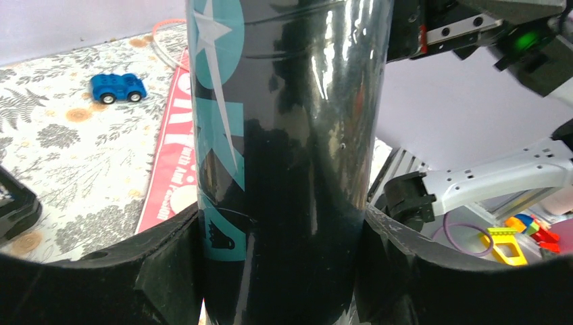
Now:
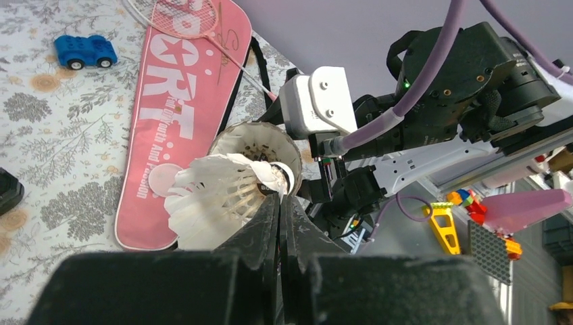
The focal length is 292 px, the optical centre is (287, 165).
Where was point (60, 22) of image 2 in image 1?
[98, 67]
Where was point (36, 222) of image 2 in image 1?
[50, 245]
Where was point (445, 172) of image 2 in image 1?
[498, 197]
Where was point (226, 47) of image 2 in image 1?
hidden
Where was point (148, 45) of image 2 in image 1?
[176, 82]
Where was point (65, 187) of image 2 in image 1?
[84, 210]
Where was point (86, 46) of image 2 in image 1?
[119, 81]
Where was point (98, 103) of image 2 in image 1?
[126, 131]
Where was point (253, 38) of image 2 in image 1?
hidden
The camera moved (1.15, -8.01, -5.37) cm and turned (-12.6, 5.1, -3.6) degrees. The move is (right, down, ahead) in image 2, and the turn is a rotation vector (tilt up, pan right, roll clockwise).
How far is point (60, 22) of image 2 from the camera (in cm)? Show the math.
Match in image 1: (98, 67)
Lens distortion: small
With the camera's turn undone = (98, 67) rotated by (12.6, -5.1, 3.6) degrees = (43, -37)
Parallax in y = -37 - 22 = -59 px
Pixels from centre = -37 - 165 = -202 px
Depth = (focal length * move down - pixels from centre * move ahead) / parallax = (292 * (-8.01) - (-202) * (-5.37)) / (-59) = (-2338.92 - 1084.74) / (-59) = -3423.66 / (-59) = 58.0 cm
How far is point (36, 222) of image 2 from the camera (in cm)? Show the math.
Match in image 1: (50, 245)
Lens distortion: small
With the camera's turn undone = (50, 245) rotated by (12.6, -5.1, 3.6) degrees = (9, 166)
Parallax in y = 166 - 222 = -56 px
Pixels from centre = 166 - 165 = 1 px
Depth = (focal length * move down - pixels from centre * move ahead) / parallax = (292 * (-8.01) - 1 * (-5.37)) / (-56) = (-2338.92 - (-5.37)) / (-56) = -2333.55 / (-56) = 41.7 cm
